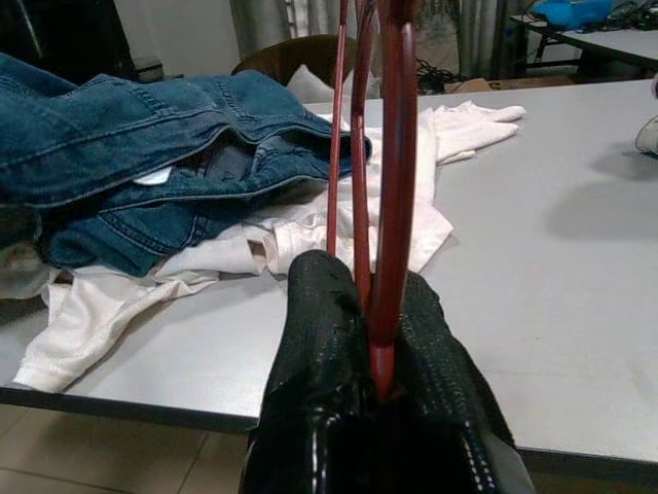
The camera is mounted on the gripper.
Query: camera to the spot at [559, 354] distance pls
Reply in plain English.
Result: Around 22.4 cm.
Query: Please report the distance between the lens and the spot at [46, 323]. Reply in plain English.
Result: About 29.2 cm.
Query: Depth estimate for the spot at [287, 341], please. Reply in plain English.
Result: I'd estimate 6.6 cm.
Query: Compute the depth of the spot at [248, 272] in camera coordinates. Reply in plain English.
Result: I'd estimate 31.1 cm.
